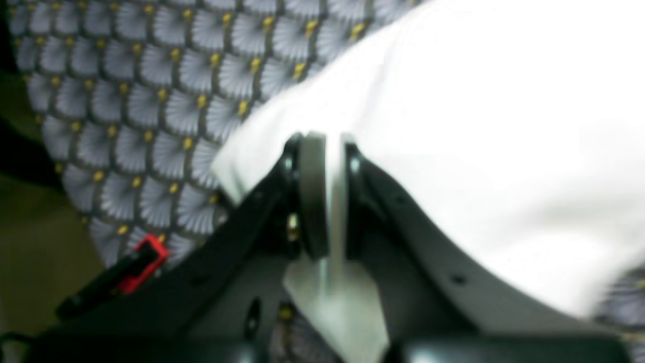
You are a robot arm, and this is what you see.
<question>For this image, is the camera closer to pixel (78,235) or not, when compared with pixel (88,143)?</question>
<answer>nope</answer>
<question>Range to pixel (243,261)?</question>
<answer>6.4 cm</answer>
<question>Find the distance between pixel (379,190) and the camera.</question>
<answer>8.4 cm</answer>
